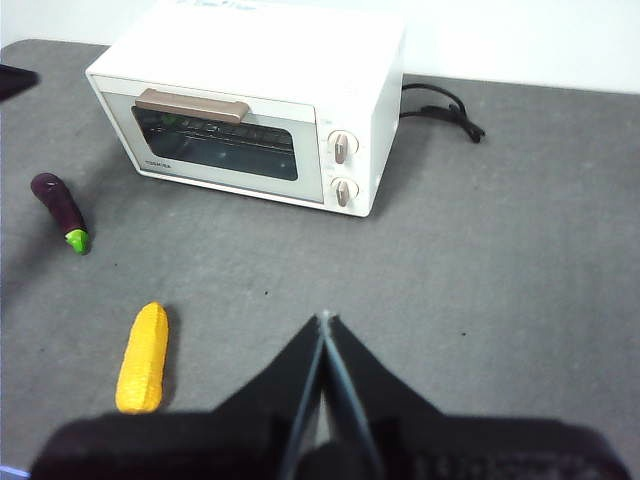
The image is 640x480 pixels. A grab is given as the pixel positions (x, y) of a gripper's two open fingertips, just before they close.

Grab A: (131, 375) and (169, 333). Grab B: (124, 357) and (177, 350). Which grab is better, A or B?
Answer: B

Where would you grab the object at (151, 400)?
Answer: [[114, 387], [179, 344]]

